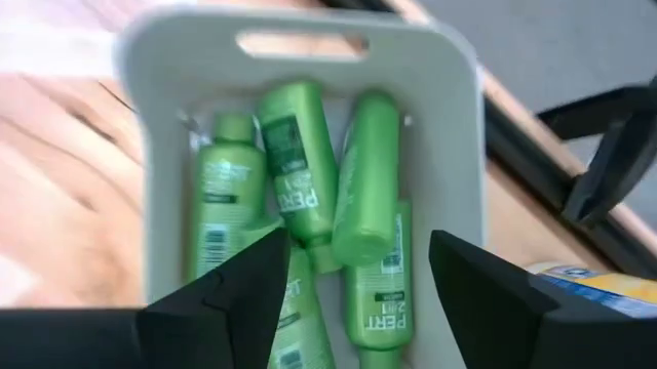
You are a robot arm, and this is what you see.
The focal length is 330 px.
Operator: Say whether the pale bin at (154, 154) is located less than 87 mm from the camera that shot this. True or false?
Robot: False
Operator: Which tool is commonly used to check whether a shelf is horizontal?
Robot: A spirit level
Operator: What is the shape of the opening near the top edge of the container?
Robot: An elongated, rounded slot
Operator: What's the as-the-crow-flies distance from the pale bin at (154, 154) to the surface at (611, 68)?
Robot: 1654 mm
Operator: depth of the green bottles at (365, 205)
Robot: 145 mm
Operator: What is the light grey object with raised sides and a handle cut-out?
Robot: It is an open plastic bin used to hold items.
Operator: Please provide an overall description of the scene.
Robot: A pale plastic bin holding several green bottles labelled Pert rests on a wooden surface. Two black gripper fingers extend into view from the bottom of the image. A dark bar runs along the right side, and a partly visible item with yellow and blue colouring lies near the right edge.
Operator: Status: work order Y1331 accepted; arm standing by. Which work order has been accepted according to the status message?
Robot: Y1331
